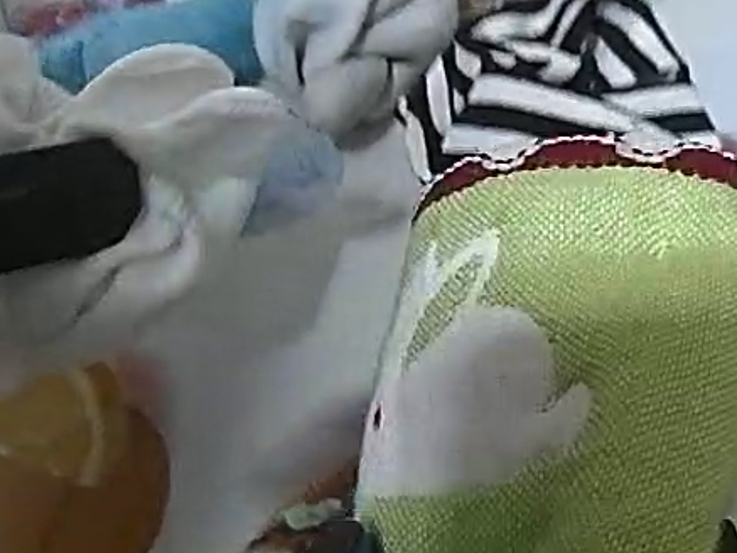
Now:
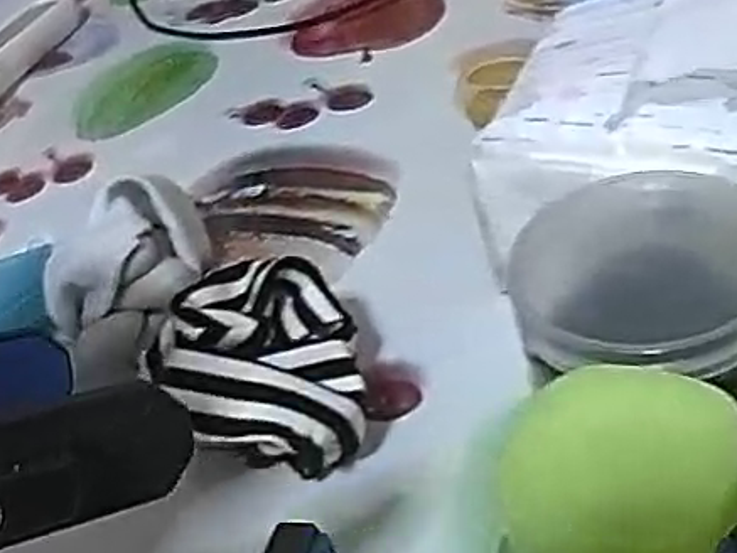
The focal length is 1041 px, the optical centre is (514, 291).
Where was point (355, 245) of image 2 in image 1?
[640, 6]
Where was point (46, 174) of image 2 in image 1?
out of view
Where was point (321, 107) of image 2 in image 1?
out of view
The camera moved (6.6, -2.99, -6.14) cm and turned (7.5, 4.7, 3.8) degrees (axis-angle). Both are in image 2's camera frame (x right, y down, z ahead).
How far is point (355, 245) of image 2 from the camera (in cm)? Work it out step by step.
Same point in image 1: (640, 6)
Lens distortion: too large to triangulate
Estimated depth ≈ 37.5 cm
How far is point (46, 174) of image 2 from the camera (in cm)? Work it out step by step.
Same point in image 1: out of view, so can't triangulate
Estimated depth ≈ 46.9 cm
